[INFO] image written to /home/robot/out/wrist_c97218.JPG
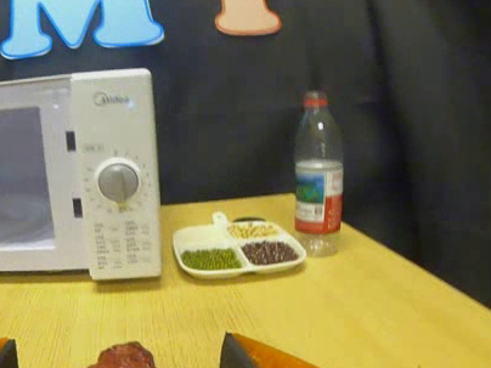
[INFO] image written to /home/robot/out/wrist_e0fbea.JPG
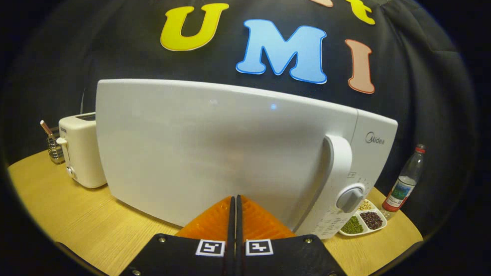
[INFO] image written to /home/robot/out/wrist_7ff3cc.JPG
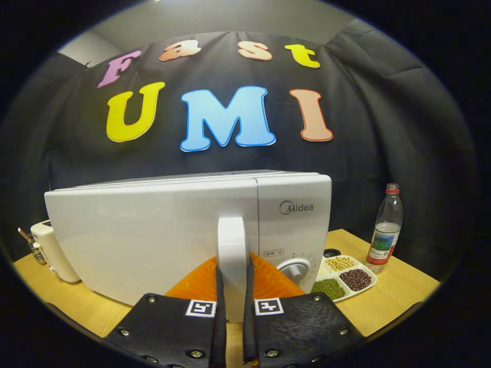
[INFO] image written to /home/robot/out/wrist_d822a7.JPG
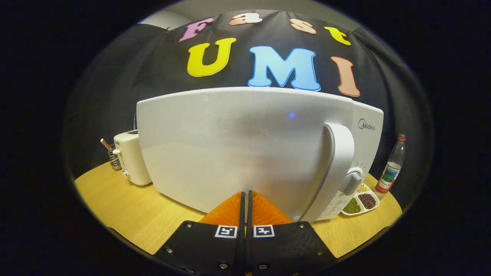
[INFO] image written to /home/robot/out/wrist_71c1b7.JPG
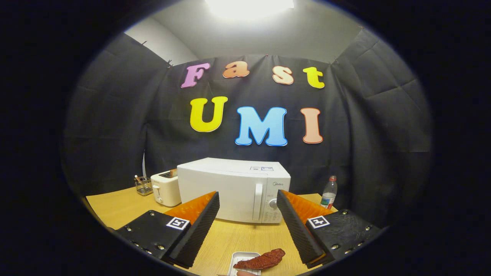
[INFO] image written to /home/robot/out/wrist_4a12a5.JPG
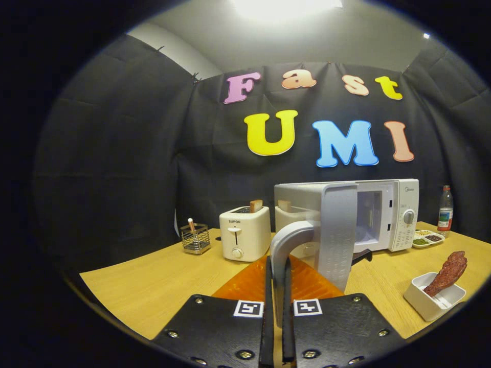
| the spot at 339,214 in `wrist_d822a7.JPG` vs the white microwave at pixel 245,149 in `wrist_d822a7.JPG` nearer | The white microwave at pixel 245,149 in `wrist_d822a7.JPG` |
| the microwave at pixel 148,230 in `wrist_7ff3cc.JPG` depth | 12 cm |
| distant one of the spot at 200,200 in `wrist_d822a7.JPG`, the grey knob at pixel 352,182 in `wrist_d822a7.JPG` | The spot at 200,200 in `wrist_d822a7.JPG` |
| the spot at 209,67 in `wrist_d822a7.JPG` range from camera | 53 cm |
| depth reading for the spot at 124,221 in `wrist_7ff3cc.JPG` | 12 cm |
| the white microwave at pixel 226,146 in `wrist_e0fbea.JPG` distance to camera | 14 cm |
